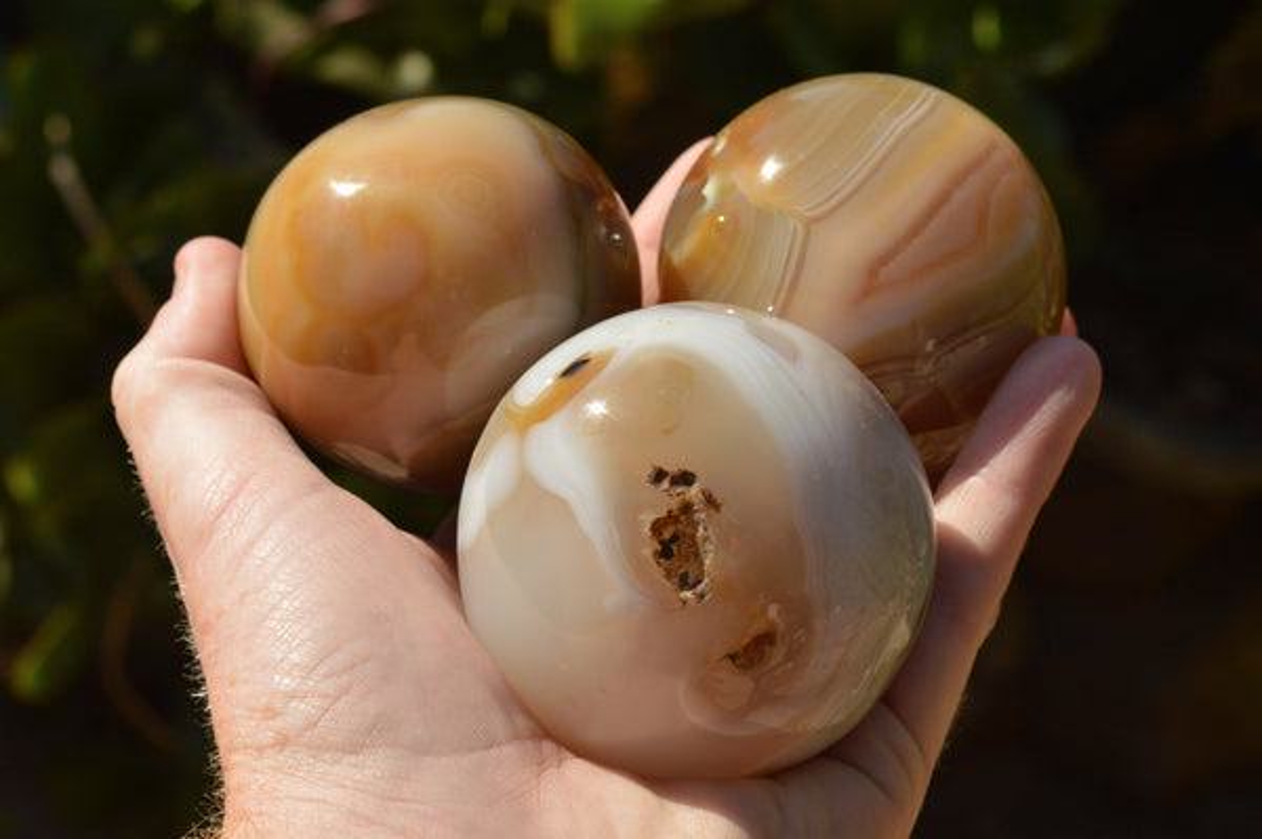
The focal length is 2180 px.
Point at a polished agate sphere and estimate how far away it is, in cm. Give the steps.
Location: (695, 543)
Edge pixels: (560, 345), (833, 741)
Size in the image = √((833 − 560)² + (741 − 345)²) = 481 px
Real size ≈ 5.7 cm
Distance from the camera = focal length × real size / size in the image = 2180 × 5.7 / 481 = 25.8 cm
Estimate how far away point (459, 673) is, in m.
0.27
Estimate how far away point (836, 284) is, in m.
0.29
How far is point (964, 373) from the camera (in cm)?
29.5
